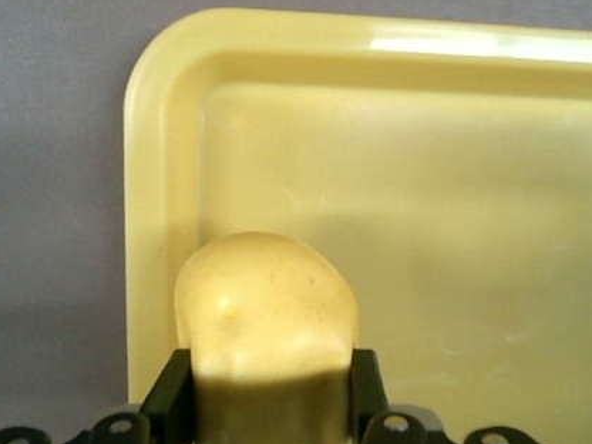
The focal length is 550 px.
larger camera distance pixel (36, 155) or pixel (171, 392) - pixel (36, 155)
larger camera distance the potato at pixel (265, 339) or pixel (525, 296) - pixel (525, 296)
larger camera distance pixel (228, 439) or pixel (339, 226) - pixel (339, 226)
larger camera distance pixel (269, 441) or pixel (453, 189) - pixel (453, 189)
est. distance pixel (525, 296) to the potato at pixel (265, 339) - 147 millimeters
